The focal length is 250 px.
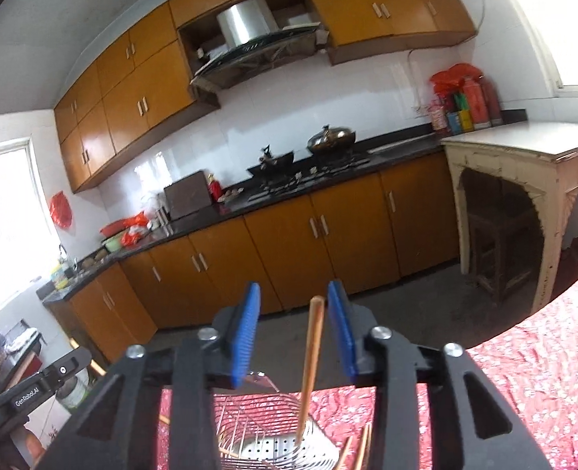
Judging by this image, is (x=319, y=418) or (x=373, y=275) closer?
(x=319, y=418)

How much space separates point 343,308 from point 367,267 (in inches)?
52.86

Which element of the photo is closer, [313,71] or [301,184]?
[301,184]

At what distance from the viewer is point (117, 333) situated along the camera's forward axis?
1.34 meters

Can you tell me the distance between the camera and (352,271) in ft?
4.51

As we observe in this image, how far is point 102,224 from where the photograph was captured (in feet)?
6.59

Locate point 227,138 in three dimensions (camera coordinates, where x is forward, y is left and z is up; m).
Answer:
(1.723, 0.472, 0.730)

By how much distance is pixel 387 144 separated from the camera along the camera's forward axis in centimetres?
158.7

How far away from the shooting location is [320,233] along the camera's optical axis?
130.8cm

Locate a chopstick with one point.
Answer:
[309, 366]

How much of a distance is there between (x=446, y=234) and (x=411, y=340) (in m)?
0.65

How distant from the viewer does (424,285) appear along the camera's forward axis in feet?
4.23

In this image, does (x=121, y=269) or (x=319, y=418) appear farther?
(x=121, y=269)

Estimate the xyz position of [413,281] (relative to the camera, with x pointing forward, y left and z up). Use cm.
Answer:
(136.4, -76.7, -29.2)

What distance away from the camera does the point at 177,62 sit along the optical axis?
3.923 ft

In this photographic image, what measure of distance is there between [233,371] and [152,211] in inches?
86.47

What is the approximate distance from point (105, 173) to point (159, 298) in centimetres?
126.6

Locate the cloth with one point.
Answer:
(534,366)

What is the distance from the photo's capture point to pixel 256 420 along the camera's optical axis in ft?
0.94
